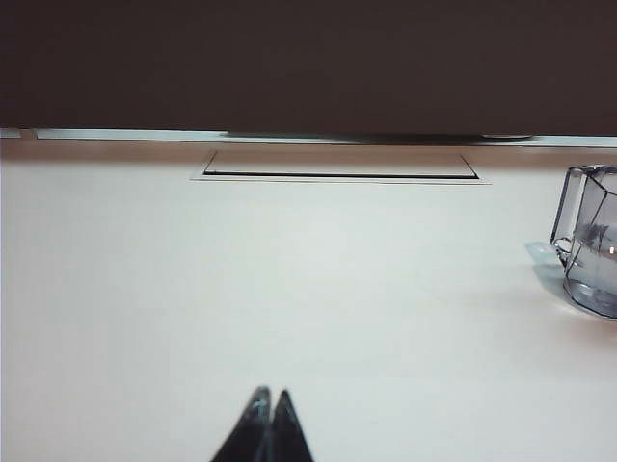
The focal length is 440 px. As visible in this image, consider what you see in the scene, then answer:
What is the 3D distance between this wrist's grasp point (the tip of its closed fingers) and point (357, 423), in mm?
193

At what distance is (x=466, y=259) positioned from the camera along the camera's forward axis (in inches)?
16.73

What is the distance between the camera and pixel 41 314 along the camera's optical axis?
0.354 meters

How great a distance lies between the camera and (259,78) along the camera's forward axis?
2.148 ft

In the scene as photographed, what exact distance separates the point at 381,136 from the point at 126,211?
415mm

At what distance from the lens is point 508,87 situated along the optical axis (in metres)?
0.653

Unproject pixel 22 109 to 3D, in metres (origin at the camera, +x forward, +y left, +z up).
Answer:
(0.690, 0.463, 0.194)

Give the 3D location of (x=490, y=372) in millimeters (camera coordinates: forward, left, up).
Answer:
(303, -119, -97)

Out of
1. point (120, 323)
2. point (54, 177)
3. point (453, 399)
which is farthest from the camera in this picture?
point (54, 177)

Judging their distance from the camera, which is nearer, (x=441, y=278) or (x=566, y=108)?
(x=441, y=278)

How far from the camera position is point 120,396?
0.936 ft

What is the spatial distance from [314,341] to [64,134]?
62.5 centimetres

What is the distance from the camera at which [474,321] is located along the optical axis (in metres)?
0.348

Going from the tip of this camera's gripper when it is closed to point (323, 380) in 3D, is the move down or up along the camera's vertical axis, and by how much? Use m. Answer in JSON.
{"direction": "down", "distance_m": 0.063}

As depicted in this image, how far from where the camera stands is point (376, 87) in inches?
25.93

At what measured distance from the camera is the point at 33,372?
0.991 ft

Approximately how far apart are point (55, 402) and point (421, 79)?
595 mm

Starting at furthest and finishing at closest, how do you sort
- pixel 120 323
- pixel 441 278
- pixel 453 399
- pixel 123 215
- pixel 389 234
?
1. pixel 123 215
2. pixel 389 234
3. pixel 441 278
4. pixel 120 323
5. pixel 453 399

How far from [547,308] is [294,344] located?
0.691 feet

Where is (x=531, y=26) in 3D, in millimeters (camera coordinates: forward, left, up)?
(606, -296, 284)

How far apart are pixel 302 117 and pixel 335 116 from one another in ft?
0.169

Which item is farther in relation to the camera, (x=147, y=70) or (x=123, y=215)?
(x=147, y=70)

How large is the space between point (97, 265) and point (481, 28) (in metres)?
0.570

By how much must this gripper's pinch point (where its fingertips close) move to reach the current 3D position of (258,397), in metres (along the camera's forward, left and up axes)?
(0.190, 0.028, -0.069)

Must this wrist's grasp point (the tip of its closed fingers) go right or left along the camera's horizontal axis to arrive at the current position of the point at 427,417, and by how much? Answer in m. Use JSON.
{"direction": "right", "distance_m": 0.078}

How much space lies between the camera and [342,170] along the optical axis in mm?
621
